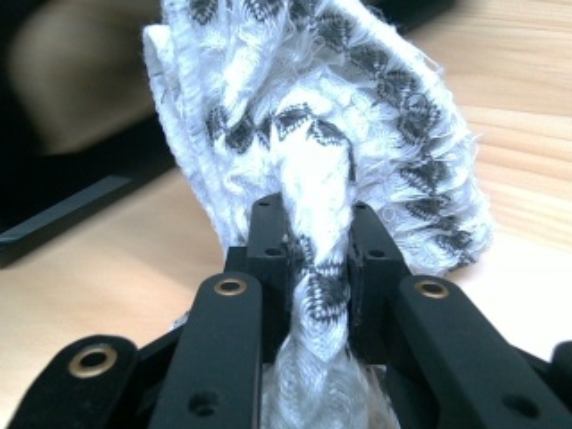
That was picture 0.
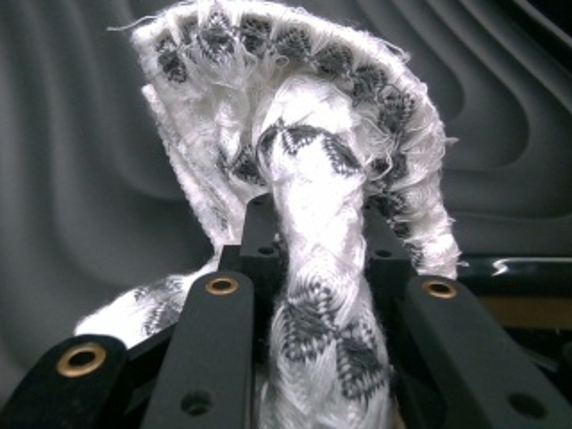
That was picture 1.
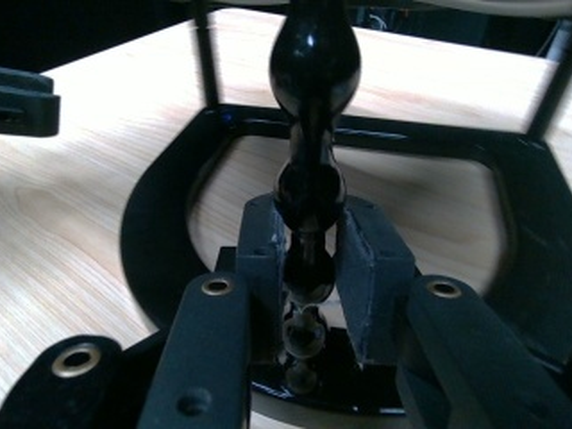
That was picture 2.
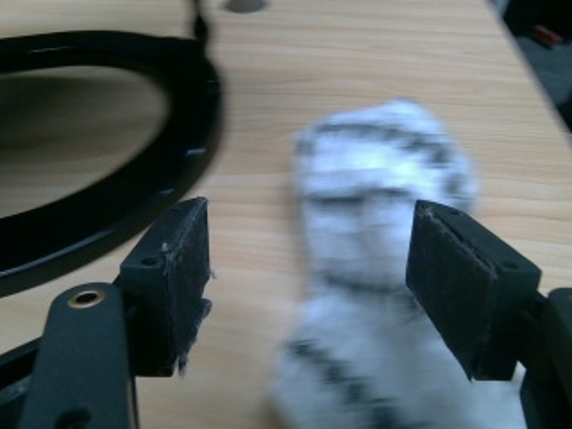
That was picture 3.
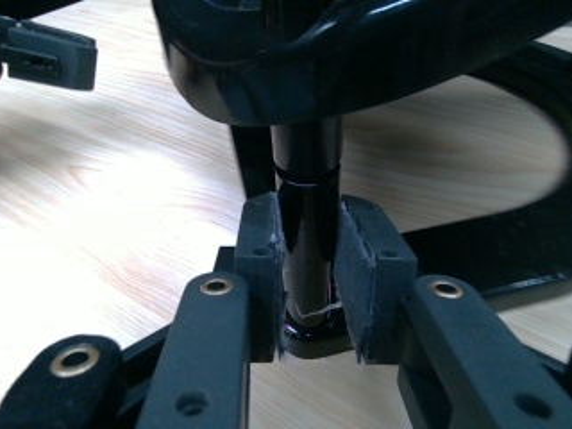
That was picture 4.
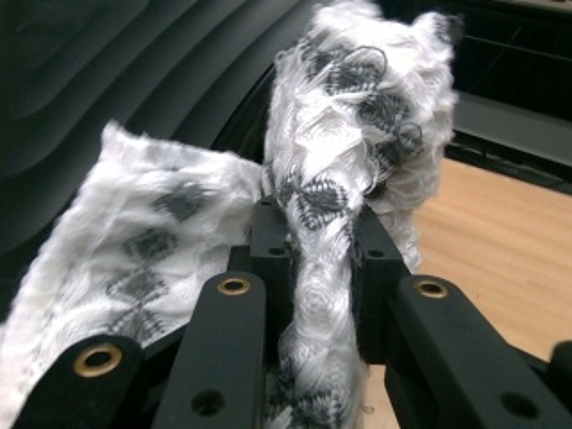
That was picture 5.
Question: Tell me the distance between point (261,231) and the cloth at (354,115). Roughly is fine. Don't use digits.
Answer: Thirty-seven millimetres

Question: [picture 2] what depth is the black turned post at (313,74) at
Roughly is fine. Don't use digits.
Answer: Seventy-three millimetres

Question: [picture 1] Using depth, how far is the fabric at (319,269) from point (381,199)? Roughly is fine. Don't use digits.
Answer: Forty-two millimetres

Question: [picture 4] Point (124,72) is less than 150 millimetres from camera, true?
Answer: No

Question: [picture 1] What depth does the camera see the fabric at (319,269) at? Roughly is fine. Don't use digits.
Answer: Seventy-four millimetres

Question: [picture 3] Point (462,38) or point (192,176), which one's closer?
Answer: Point (192,176)

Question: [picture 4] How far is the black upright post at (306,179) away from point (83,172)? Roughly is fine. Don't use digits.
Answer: One hundred eighty-seven millimetres

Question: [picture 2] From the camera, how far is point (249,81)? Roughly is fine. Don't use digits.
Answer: Four hundred two millimetres

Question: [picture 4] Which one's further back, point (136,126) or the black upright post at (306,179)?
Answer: Point (136,126)

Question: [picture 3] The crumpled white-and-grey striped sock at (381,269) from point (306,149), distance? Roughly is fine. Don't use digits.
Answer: Seventy-six millimetres

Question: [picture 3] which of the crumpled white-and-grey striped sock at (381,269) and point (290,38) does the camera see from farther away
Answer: Point (290,38)

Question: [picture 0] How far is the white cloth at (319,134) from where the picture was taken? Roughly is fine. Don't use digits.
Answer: Ninety-one millimetres

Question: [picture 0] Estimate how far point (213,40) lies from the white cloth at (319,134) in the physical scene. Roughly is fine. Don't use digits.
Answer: Thirty-five millimetres

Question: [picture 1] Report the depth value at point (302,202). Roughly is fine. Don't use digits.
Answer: Eighty-three millimetres

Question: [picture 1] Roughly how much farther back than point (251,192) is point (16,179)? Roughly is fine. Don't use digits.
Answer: One hundred three millimetres

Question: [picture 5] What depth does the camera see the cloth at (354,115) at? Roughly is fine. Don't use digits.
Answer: Ninety-seven millimetres

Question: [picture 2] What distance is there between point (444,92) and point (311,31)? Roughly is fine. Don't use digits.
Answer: Three hundred fifty-one millimetres

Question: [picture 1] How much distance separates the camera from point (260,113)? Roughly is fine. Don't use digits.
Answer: One hundred millimetres

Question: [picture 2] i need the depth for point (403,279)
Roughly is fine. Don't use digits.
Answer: Seventy-seven millimetres

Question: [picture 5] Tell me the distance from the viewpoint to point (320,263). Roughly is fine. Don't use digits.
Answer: Eighty-four millimetres

